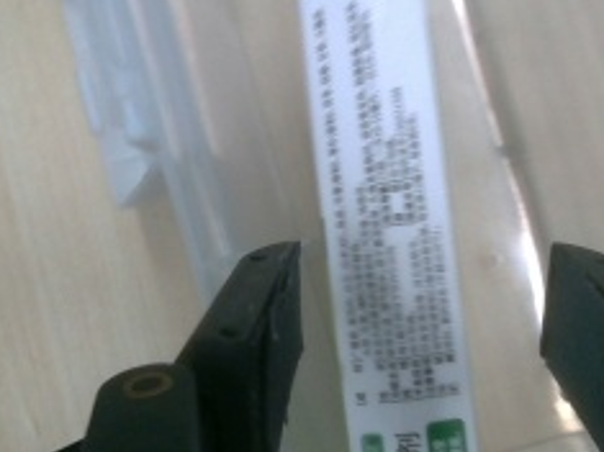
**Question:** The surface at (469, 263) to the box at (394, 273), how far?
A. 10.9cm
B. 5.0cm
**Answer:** A.

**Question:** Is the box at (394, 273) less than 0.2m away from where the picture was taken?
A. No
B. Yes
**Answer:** B.

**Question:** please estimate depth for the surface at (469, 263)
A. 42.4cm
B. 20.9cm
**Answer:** B.

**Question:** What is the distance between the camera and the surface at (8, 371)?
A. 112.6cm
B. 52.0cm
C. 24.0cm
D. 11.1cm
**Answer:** C.

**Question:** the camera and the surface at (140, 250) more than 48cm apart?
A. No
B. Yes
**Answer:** A.

